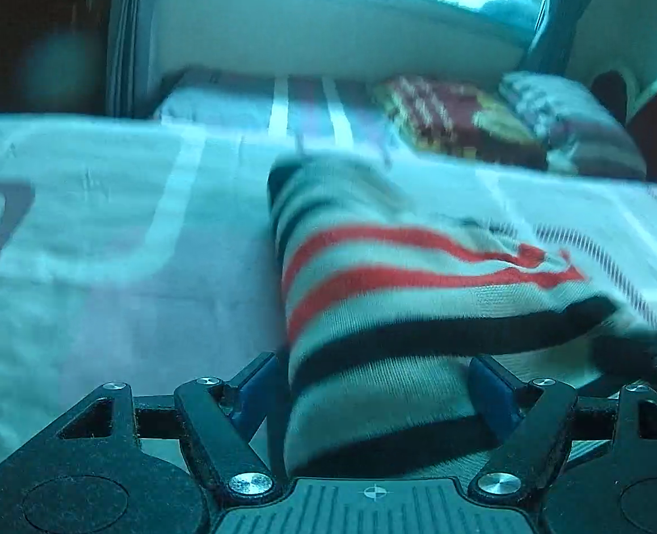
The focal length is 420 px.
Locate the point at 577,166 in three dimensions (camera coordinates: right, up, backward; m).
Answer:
(0.853, 0.349, -1.251)

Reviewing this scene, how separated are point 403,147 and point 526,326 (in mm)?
1193

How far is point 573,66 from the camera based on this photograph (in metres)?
1.691

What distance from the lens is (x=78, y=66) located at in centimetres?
150.7

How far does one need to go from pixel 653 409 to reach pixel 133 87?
1848 mm

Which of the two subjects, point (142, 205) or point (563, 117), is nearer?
point (142, 205)

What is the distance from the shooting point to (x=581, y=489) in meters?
0.051

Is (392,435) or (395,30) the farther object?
(395,30)

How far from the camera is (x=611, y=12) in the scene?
148.7 cm

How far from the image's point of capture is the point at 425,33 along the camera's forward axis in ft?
5.416

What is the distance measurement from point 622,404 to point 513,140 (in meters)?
1.354

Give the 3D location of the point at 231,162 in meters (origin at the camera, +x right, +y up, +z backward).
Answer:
(-0.096, 0.101, -0.397)

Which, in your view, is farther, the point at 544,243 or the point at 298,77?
the point at 298,77

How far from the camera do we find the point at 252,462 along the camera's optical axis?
0.068 metres

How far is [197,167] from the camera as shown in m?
0.381

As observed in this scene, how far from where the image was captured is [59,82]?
60.21 inches

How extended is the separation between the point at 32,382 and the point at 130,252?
0.123 meters
